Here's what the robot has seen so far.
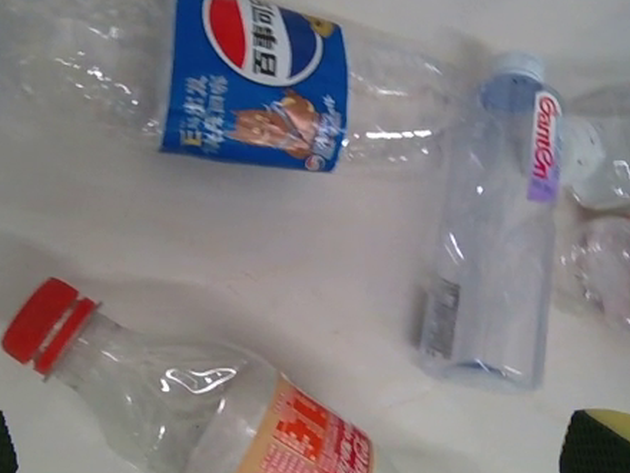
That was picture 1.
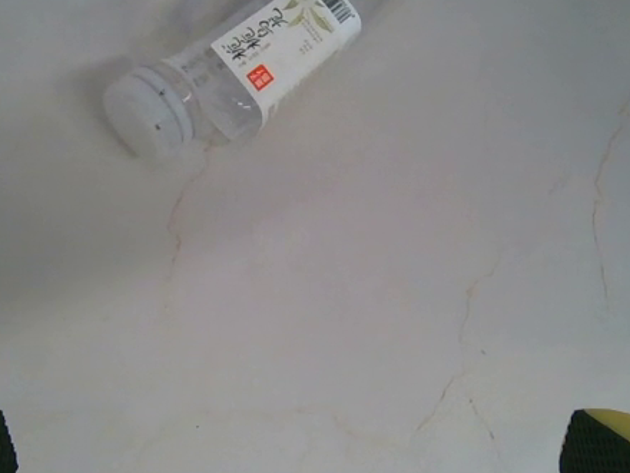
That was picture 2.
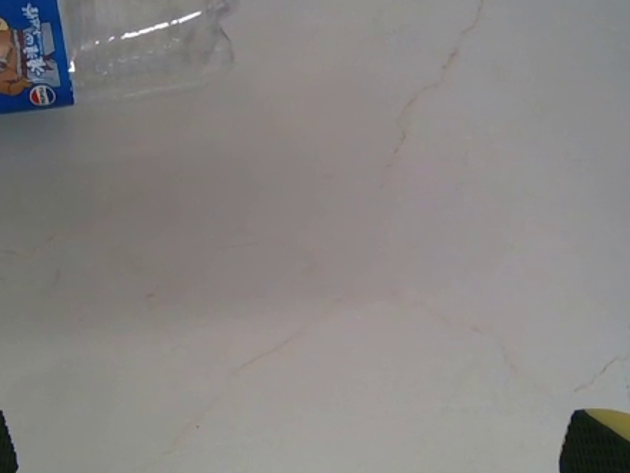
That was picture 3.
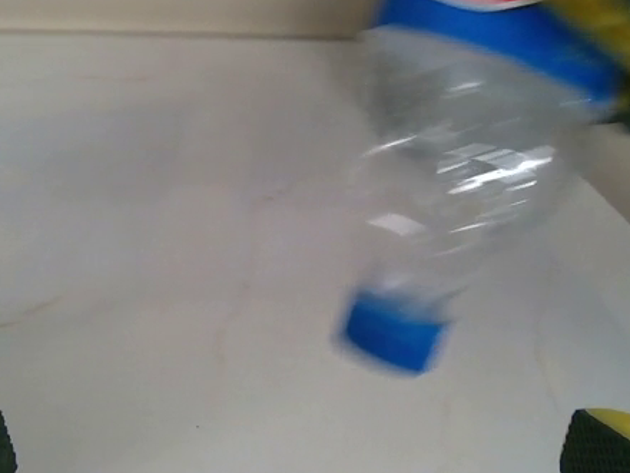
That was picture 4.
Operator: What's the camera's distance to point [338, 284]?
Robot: 43.9 centimeters
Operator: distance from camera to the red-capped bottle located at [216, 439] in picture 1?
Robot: 18.1 centimeters
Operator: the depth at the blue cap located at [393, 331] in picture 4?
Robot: 16.6 centimeters
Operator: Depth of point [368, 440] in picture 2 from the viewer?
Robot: 27.0 centimeters
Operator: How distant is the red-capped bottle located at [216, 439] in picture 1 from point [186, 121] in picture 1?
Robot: 11.7 centimeters
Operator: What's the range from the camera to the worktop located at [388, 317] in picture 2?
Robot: 29.5 centimeters
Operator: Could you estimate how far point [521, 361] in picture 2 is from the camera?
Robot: 32.0 centimeters
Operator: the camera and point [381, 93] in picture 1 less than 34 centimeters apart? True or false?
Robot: true
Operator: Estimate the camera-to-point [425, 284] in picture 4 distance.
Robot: 16.5 centimeters
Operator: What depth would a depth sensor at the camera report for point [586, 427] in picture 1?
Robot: 9.1 centimeters
